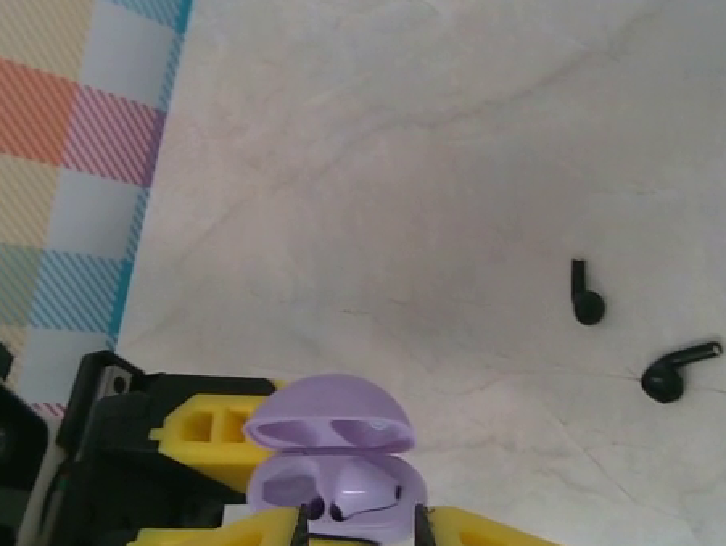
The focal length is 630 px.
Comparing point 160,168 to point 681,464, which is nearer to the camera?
point 681,464

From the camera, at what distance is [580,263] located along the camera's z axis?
0.291 m

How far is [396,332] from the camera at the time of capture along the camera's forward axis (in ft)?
1.219

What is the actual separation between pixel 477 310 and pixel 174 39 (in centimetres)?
53.3

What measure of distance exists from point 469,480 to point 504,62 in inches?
8.69

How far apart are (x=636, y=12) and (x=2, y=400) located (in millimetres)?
295

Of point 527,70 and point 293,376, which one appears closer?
point 527,70

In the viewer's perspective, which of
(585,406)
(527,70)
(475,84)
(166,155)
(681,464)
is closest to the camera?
(681,464)

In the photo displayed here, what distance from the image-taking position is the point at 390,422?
161 millimetres

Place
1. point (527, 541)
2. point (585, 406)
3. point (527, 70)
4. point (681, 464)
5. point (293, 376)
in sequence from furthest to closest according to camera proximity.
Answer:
1. point (293, 376)
2. point (527, 70)
3. point (585, 406)
4. point (681, 464)
5. point (527, 541)

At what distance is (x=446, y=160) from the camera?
14.30 inches

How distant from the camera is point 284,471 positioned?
0.171 meters

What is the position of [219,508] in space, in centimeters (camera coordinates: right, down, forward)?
(-5.2, 8.6, 22.6)

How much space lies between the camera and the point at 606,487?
26.9cm

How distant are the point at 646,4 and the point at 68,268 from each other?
23.83 inches

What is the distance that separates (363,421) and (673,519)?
0.526 ft

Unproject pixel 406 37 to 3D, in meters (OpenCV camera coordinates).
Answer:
(0.027, -0.147, 0.402)

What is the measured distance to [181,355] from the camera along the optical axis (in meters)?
0.562

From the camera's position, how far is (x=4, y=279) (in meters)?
0.640

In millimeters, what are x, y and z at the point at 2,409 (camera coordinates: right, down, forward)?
(-87, 33, 148)

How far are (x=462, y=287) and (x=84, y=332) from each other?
1.714 feet

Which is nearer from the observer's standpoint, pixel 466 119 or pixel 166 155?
pixel 466 119

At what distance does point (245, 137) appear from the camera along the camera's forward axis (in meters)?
0.530
